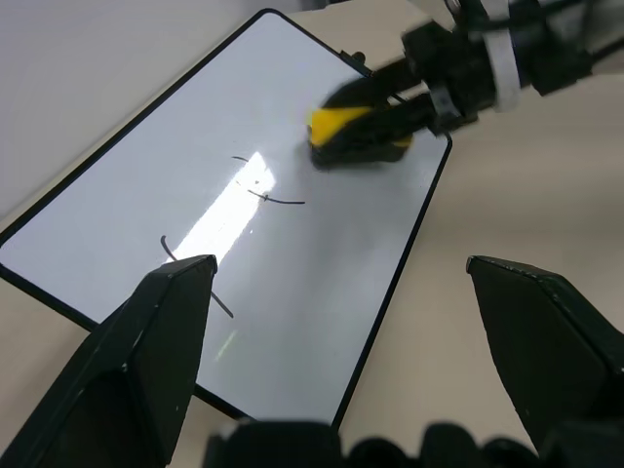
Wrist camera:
the point at (282,365) distance from viewpoint (cm) ... 21.4
the point at (353,306) distance from viewpoint (cm) ... 24.7
the point at (190,227) distance from viewpoint (cm) ... 22.5
the point at (264,318) distance from viewpoint (cm) ... 22.1
the point at (283,43) distance from viewpoint (cm) ... 31.9
